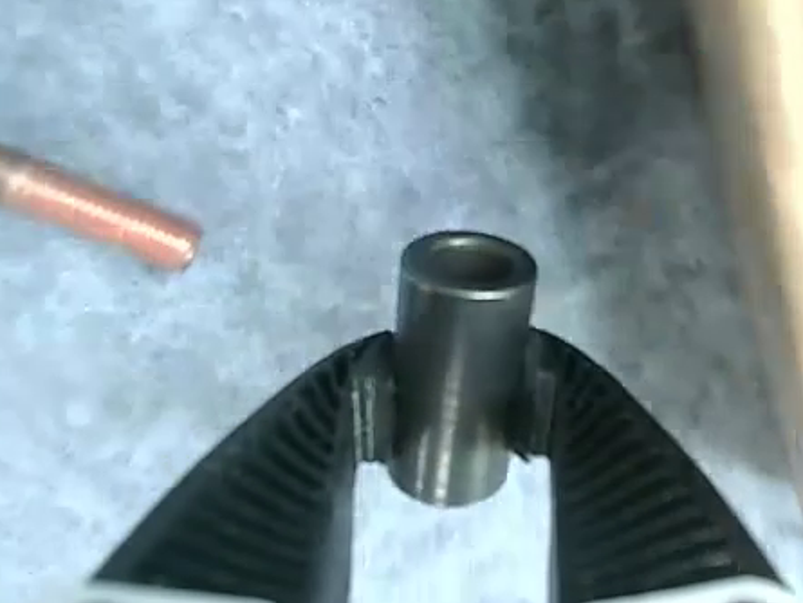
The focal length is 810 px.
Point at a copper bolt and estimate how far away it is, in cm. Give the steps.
Position in the image: (60, 201)
Endpoints: (33, 218), (55, 164)
Apparent size = √((55 - 33)² + (218 - 164)²) = 58 px
Real size ≈ 1.0 cm
Distance from the camera = focal length × real size / apparent size = 810 × 1.0 / 58 = 14.0 cm
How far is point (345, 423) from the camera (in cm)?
10.3
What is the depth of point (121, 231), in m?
0.14
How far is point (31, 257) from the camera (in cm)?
14.6
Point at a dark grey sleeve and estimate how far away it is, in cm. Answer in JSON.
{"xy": [464, 304], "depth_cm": 10.0}
